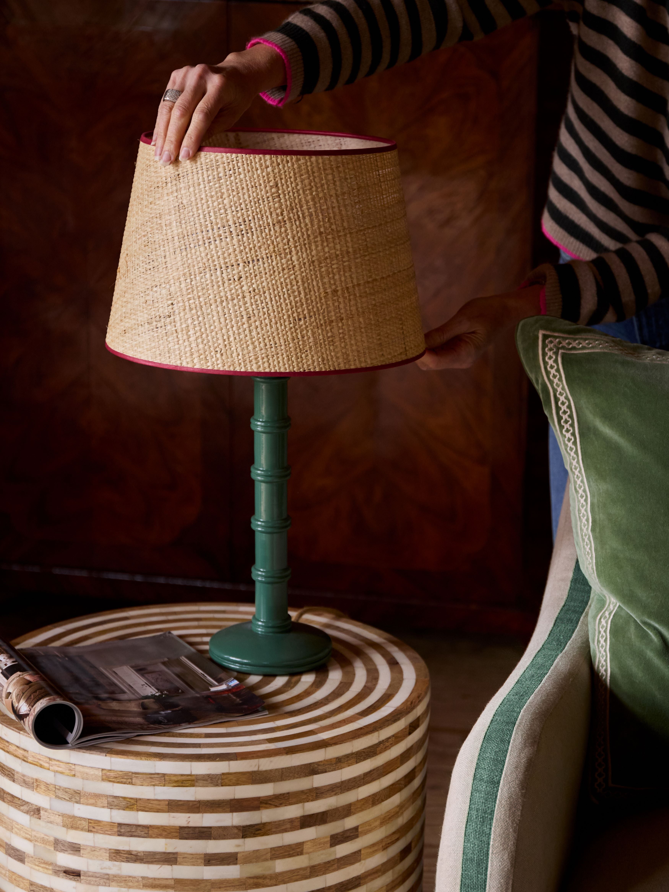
Query: What's the woven raffia lampshade at (268,259)'s width in m?
Result: 0.30
Query: What's the biggest dimension of the round green lamp foot at (270,649) in m?
Result: 0.14
Query: What's the end-to-end length of the red trim on lampshade bottom at (262,374) in m?
Result: 0.33
